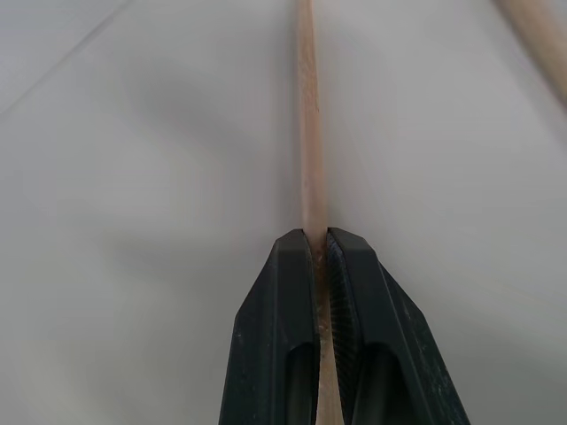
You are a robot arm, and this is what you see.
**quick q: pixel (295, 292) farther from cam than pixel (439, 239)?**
no

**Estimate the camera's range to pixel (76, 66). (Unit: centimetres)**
Approximately 14.0cm.

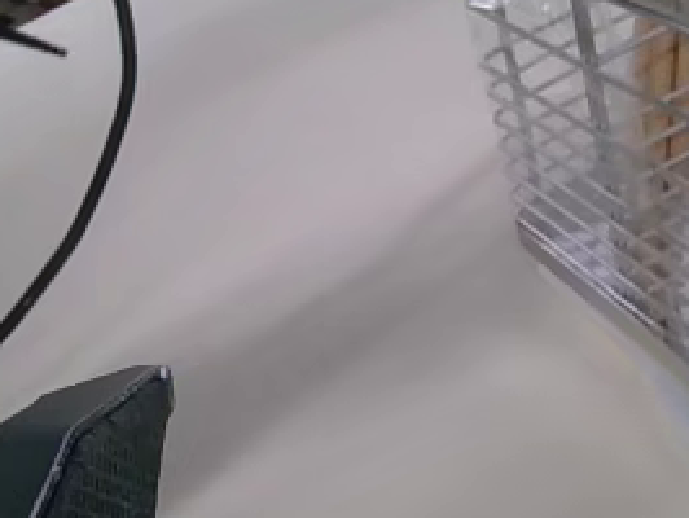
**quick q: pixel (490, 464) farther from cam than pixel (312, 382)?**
no

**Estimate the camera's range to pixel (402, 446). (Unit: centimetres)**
Approximately 32.2cm.

